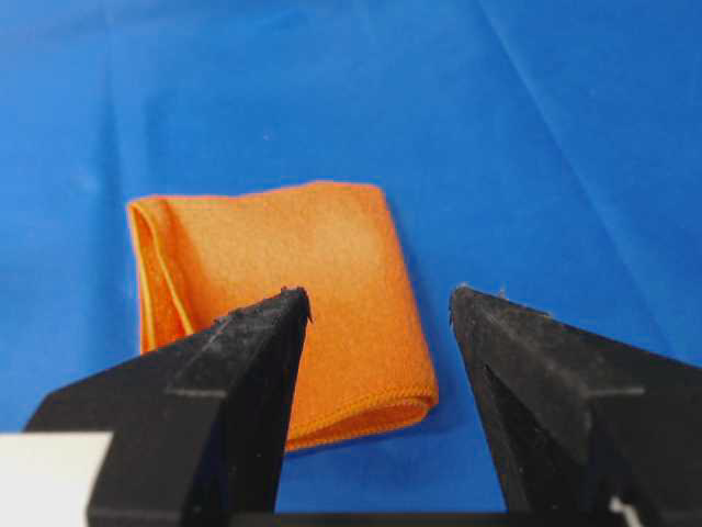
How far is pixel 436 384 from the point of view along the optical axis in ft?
1.133

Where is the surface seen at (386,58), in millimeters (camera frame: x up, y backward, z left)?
(155, -514, -29)

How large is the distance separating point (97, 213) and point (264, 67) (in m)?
0.165

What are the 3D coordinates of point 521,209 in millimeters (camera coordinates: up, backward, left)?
(39, -425, -104)

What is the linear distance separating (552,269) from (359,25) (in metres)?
0.254

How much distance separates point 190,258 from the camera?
1.275ft

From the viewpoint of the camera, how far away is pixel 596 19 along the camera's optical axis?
0.540 m

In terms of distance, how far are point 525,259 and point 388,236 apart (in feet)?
0.259

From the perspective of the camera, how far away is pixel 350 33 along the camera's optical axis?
0.532 meters

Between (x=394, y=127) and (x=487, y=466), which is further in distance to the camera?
(x=394, y=127)

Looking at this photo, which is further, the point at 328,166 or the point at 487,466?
the point at 328,166

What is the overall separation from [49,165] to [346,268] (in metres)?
0.213

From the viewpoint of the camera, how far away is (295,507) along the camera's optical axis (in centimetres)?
32.3

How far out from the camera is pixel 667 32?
1.735ft

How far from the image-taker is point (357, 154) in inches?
17.94

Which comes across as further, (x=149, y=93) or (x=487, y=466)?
(x=149, y=93)

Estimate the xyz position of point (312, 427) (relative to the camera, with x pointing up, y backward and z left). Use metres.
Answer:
(-0.072, -0.333, 0.016)

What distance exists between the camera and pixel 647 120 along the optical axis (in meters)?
0.470

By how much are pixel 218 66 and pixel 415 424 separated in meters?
0.304

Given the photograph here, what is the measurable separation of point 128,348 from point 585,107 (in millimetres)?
331

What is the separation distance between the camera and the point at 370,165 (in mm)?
450
